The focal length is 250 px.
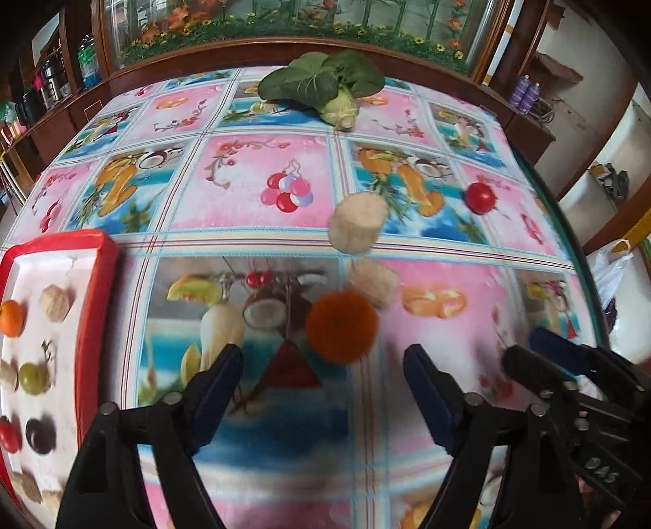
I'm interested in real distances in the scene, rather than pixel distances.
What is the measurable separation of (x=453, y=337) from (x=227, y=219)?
0.564ft

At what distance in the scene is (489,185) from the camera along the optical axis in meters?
0.237

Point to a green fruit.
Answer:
(34, 378)

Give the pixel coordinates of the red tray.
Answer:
(94, 293)

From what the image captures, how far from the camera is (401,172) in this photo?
21.2cm

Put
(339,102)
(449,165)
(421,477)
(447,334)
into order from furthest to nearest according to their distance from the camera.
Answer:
(449,165), (339,102), (447,334), (421,477)

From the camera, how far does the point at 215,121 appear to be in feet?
0.741

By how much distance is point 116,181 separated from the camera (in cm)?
17.2

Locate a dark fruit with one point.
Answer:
(40, 436)

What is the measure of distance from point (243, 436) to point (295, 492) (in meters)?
0.041

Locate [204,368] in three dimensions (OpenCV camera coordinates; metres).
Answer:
(-0.063, 0.047, 0.118)

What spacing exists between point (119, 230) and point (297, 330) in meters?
0.164

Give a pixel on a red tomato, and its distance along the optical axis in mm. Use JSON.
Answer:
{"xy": [480, 197], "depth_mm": 189}

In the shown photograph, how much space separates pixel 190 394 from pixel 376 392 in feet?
0.309

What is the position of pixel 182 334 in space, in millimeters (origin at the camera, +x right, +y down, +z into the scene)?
(-80, 31, 124)

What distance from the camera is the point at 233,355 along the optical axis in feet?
0.329

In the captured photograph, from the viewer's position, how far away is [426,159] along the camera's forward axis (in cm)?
23.3

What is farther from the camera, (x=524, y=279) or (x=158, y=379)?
(x=524, y=279)

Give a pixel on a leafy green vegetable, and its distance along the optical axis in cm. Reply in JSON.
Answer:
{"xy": [325, 87], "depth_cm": 19.9}

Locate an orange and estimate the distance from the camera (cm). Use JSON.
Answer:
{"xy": [341, 326], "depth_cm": 10.9}

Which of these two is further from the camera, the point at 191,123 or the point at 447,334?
the point at 191,123

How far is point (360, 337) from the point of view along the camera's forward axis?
109 mm

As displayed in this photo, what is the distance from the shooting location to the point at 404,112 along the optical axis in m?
0.278
